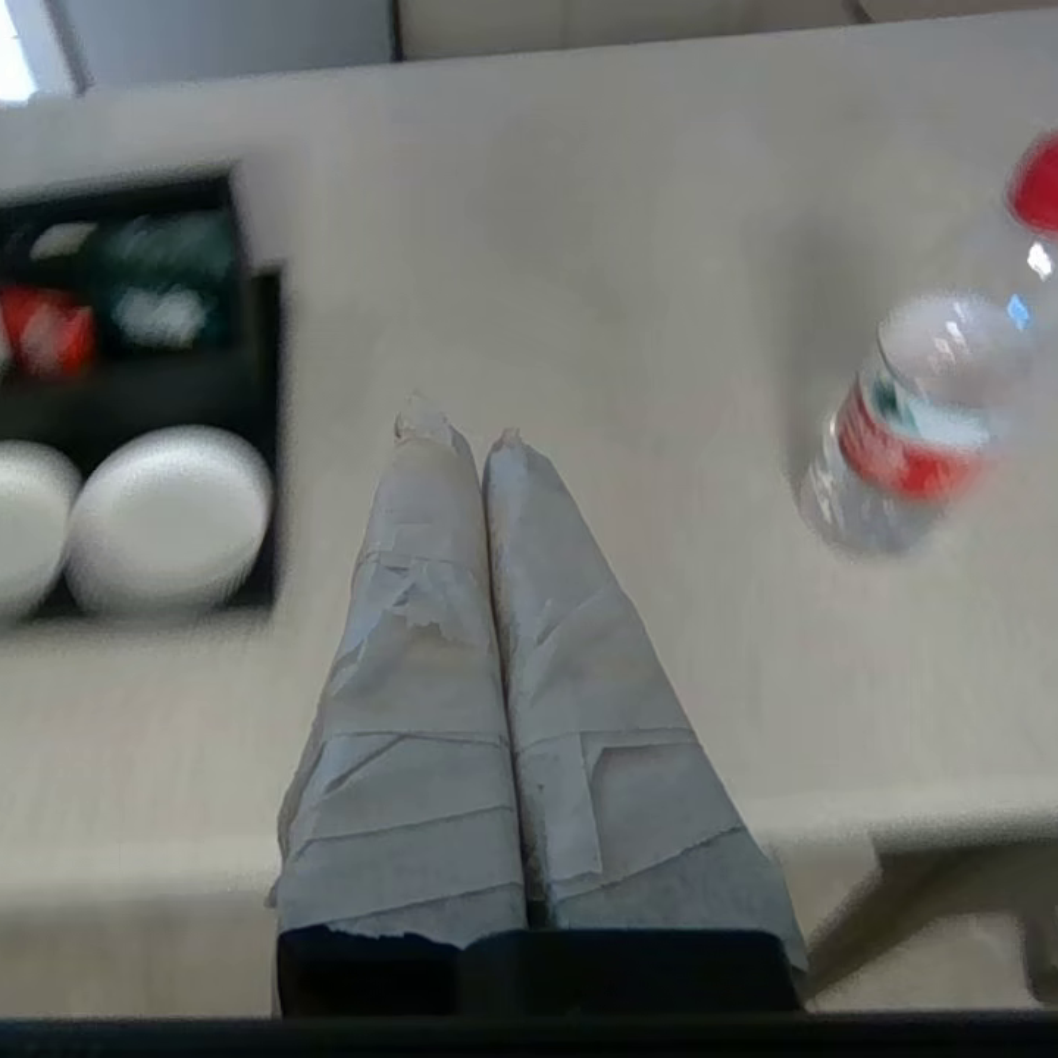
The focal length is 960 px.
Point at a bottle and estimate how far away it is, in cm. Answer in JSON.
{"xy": [917, 423], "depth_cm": 37.8}
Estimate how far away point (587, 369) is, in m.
0.542
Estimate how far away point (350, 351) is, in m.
0.560
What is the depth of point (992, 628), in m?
0.441
